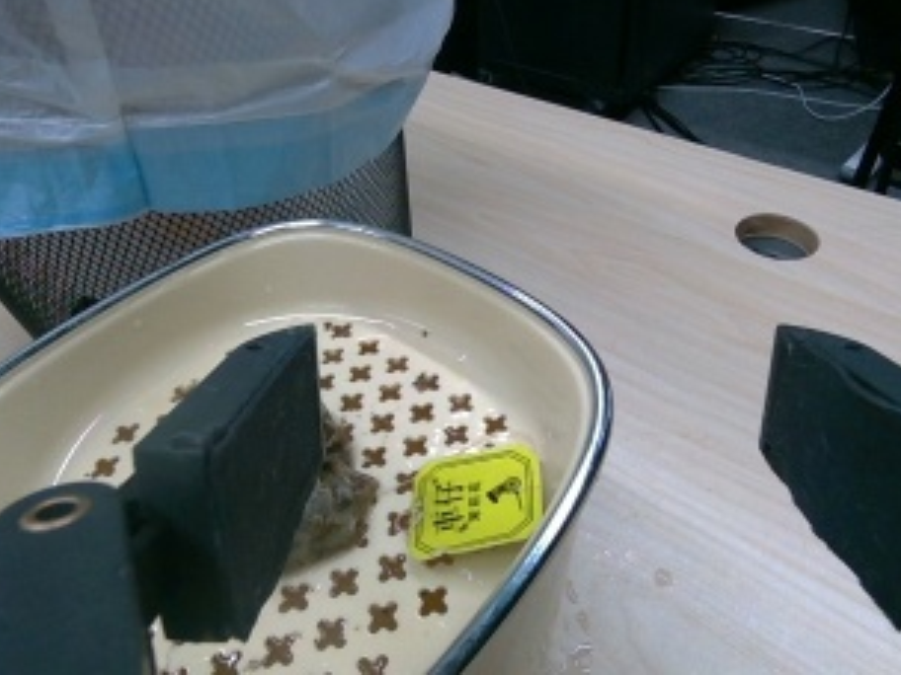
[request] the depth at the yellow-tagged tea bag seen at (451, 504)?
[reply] 154 millimeters
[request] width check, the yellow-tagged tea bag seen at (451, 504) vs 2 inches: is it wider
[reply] no
